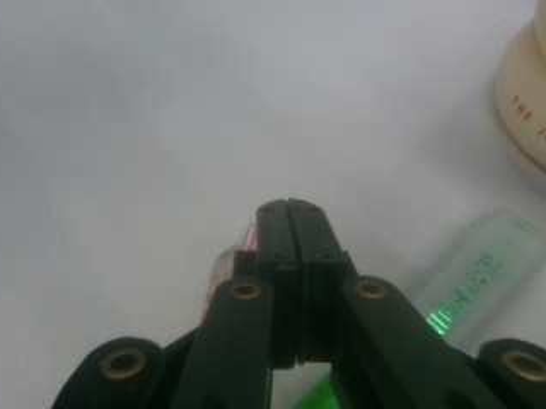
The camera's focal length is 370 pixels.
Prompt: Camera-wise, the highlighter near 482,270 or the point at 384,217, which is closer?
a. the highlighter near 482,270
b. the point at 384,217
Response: a. the highlighter near 482,270

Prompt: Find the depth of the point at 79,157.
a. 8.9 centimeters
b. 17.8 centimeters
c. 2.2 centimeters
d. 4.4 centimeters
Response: b. 17.8 centimeters

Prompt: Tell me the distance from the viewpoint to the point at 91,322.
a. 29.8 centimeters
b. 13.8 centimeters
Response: b. 13.8 centimeters

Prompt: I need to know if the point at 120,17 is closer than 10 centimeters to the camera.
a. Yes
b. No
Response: b. No

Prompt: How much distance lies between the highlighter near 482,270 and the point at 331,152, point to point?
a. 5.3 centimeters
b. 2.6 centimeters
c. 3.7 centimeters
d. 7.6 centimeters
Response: d. 7.6 centimeters

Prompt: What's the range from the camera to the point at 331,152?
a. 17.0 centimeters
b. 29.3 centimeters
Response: a. 17.0 centimeters

